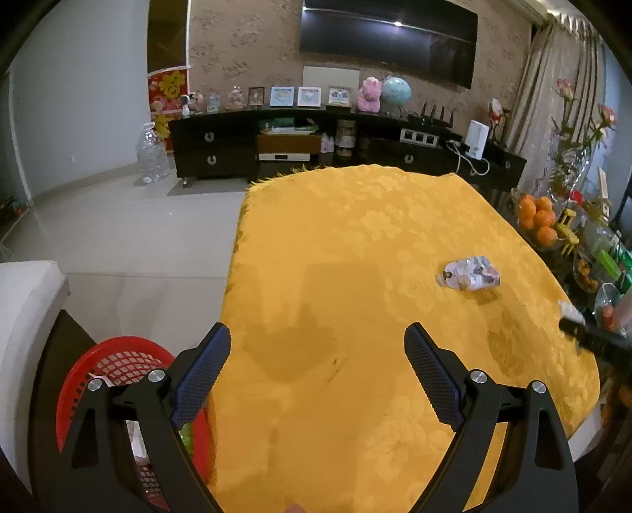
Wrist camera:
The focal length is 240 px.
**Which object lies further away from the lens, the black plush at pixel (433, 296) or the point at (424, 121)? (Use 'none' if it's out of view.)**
none

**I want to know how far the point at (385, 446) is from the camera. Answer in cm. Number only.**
15.6

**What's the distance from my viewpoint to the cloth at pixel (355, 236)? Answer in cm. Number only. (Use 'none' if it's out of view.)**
36.3

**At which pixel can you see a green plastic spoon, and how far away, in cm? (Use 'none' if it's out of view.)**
none

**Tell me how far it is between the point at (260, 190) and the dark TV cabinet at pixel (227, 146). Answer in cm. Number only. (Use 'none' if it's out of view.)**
93.6

